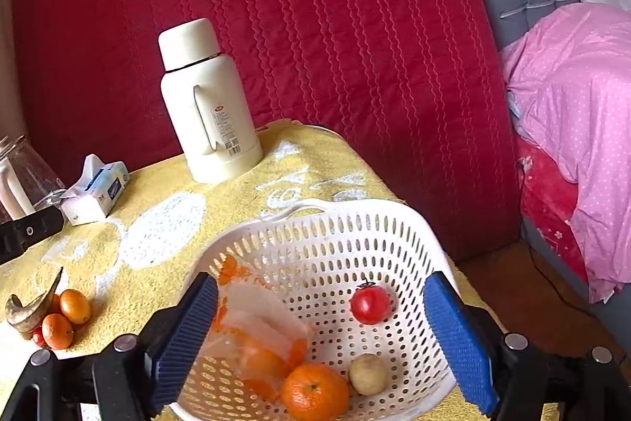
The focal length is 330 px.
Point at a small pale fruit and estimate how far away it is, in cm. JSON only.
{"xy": [367, 373], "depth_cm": 17.2}
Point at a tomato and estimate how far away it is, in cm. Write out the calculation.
Position in the image: (370, 304)
Edge pixels: (350, 304), (392, 304)
Span in pixels = 392 − 350 = 42 px
Actual span ≈ 3.0 cm
Distance = focal length × actual span ÷ span in pixels = 330 × 3.0 ÷ 42 = 23.6 cm
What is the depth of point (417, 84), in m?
0.95
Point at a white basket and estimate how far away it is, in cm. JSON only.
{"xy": [374, 226], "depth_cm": 23.9}
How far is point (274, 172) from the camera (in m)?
0.47
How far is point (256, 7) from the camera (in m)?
0.87
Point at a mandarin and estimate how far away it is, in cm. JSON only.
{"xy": [315, 392], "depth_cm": 15.8}
